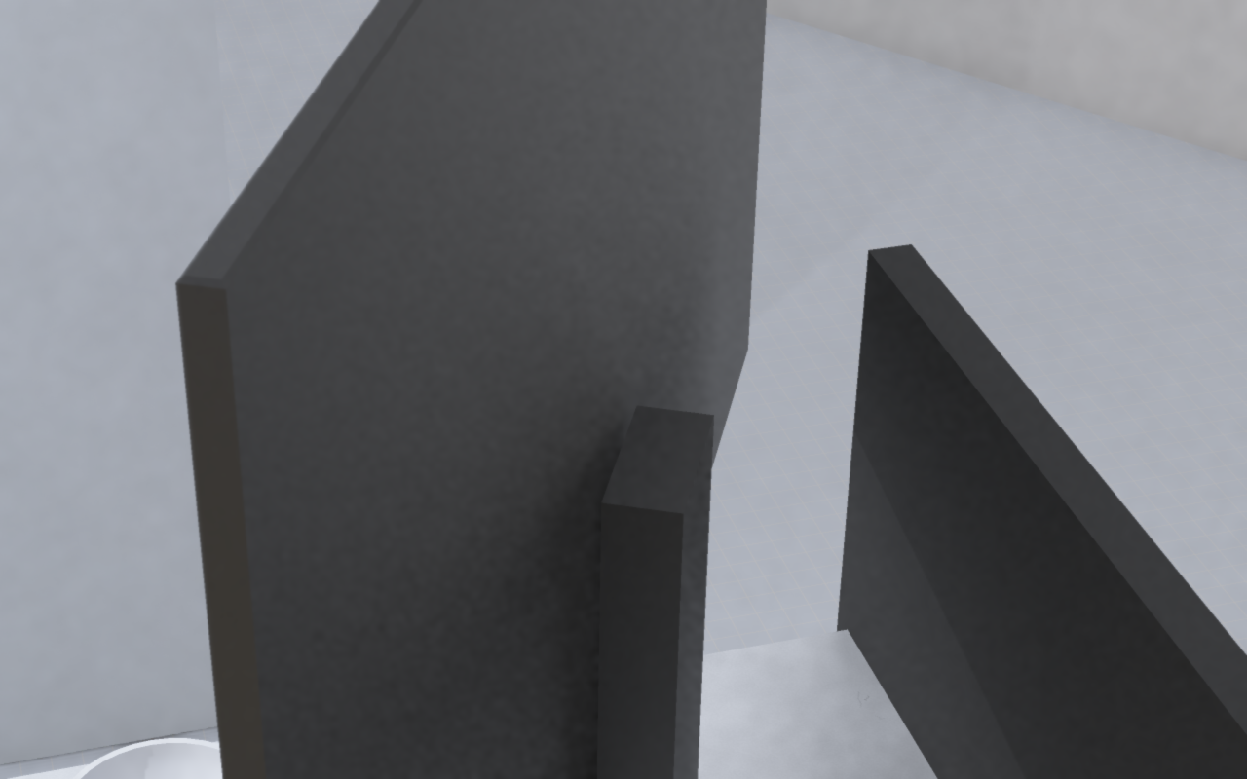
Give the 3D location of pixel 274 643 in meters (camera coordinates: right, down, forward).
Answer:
(-0.059, 0.043, 0.410)

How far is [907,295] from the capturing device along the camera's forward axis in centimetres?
99.7

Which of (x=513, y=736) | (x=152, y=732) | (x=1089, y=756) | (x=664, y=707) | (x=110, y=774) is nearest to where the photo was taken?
(x=513, y=736)

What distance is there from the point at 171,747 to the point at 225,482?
2.182 feet

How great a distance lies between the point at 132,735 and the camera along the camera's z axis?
2.113 meters

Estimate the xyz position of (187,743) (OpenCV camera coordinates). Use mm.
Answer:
(-184, 150, 1020)

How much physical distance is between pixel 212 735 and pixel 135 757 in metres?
1.135

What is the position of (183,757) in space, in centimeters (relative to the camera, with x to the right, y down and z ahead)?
(-18.6, 15.5, 102.1)

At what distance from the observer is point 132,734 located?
2113 millimetres

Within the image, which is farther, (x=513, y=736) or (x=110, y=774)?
(x=110, y=774)

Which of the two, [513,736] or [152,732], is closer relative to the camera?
[513,736]

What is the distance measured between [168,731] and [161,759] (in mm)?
1131

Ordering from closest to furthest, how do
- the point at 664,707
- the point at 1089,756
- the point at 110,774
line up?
the point at 664,707, the point at 1089,756, the point at 110,774

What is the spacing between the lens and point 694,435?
2.472 feet

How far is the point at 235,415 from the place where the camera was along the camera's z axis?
0.375m

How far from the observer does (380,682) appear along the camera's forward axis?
48.7cm

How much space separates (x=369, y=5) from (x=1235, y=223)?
4.191ft

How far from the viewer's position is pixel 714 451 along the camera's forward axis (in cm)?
100.3

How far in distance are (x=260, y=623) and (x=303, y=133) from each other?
0.269ft

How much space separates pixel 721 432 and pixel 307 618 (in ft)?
1.964

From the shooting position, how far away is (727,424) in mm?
2568

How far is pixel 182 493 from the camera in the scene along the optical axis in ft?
6.550
